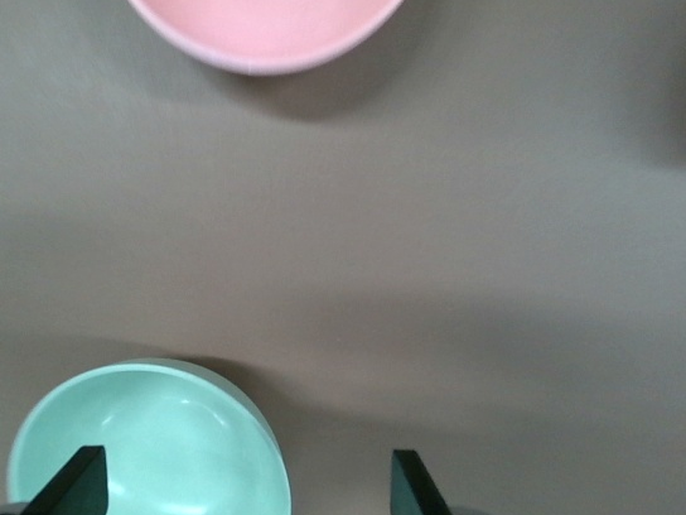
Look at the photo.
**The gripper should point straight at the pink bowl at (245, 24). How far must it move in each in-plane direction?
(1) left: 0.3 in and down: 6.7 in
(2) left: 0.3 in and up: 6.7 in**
2

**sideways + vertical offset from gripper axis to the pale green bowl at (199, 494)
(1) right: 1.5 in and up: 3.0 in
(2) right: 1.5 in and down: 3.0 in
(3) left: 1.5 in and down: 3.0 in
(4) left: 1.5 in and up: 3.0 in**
3

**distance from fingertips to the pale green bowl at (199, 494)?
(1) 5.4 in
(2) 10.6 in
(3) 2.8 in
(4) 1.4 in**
1

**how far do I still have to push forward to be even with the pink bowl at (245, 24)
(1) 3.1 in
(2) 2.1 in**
1

